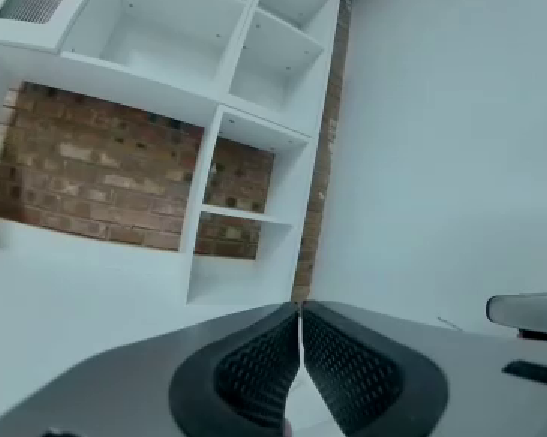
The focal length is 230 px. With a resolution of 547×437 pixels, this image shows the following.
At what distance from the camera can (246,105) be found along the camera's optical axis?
0.517m

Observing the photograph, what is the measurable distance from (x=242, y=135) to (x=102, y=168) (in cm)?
46.4

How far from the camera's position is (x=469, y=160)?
48.0 cm

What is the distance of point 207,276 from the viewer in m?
0.714

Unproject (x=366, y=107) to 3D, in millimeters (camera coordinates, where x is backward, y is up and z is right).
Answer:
(-859, 483, 400)

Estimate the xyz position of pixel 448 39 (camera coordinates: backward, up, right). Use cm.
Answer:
(-50.9, 61.7, 60.4)

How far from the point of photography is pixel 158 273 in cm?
66.2

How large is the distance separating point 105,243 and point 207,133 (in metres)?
0.440

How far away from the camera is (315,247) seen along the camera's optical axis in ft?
3.378

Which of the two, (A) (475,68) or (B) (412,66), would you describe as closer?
(A) (475,68)

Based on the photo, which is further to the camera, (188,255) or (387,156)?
(387,156)

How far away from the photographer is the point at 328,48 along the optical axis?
23.97 inches

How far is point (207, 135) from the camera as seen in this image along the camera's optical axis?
21.94 inches

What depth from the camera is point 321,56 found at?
2.025 feet

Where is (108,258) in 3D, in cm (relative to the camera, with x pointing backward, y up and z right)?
(-59.4, -12.4, -48.4)

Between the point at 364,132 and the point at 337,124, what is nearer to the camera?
the point at 364,132

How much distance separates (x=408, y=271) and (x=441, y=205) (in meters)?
0.224

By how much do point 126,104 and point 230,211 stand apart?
1.549 ft

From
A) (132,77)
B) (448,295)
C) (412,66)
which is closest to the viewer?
(132,77)

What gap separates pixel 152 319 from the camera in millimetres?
434

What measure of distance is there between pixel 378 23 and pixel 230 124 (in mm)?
975

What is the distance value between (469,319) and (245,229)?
772mm

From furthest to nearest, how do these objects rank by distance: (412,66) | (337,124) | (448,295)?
(337,124) > (412,66) > (448,295)
